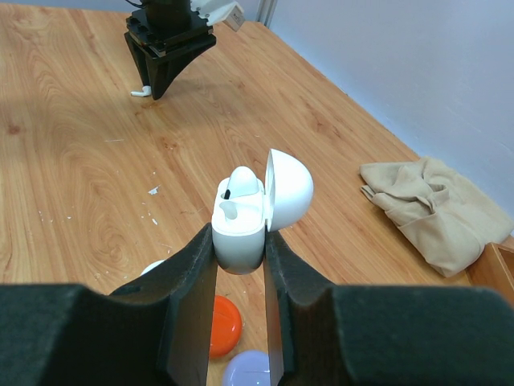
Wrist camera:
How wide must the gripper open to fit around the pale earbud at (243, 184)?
12 mm.
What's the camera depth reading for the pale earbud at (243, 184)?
132 mm.
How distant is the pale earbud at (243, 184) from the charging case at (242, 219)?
19 mm.
